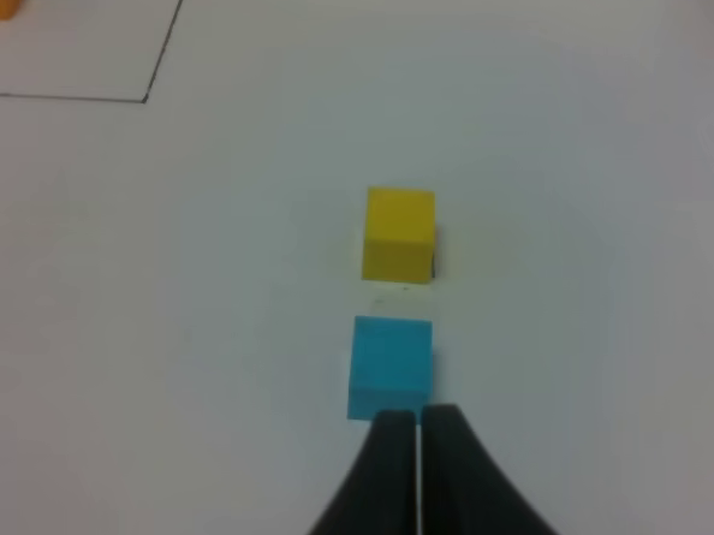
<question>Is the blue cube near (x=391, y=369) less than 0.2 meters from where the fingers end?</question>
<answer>no</answer>
